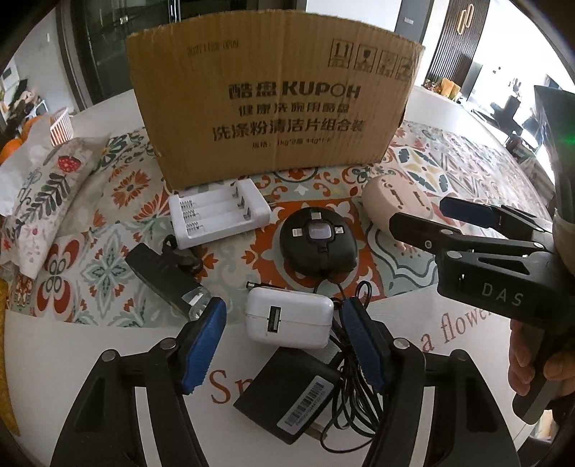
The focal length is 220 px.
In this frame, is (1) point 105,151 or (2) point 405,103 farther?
(1) point 105,151

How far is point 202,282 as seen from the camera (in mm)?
154

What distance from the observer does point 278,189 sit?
0.20 meters

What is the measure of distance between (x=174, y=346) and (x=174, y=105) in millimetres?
147

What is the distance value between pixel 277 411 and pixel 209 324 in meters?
0.06

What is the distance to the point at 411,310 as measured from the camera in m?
0.15

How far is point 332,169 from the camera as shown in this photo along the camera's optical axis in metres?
0.22

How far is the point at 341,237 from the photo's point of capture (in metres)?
0.15

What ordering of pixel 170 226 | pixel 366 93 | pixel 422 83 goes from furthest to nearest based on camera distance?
1. pixel 422 83
2. pixel 170 226
3. pixel 366 93

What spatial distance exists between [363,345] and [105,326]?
18.7 cm

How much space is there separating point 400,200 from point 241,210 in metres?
0.13

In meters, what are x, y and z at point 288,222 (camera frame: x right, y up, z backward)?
(0.003, 0.015, -0.158)

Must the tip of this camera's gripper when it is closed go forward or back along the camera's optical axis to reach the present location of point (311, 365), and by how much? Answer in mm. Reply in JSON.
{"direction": "back", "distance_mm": 26}

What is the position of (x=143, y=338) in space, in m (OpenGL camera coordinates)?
(-0.105, -0.070, -0.128)

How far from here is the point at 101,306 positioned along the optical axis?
0.13 meters

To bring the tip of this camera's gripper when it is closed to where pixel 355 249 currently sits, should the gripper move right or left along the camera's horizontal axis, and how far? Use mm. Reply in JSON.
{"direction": "right", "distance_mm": 50}

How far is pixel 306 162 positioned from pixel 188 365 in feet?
0.64

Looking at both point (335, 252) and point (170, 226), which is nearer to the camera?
point (335, 252)

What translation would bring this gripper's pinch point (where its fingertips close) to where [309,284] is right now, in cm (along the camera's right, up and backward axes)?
(1.8, 0.6, -2.8)

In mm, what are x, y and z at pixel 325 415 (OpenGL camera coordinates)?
(26, -111, -110)

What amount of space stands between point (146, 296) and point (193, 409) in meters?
0.09

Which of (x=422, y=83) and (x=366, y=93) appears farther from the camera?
(x=422, y=83)

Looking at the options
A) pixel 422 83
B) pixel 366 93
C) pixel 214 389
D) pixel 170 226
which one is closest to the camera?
pixel 214 389

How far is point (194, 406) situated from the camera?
0.360 feet

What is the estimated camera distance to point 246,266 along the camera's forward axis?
0.16m

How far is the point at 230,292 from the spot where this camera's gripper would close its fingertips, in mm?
44

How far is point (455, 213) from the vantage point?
150mm
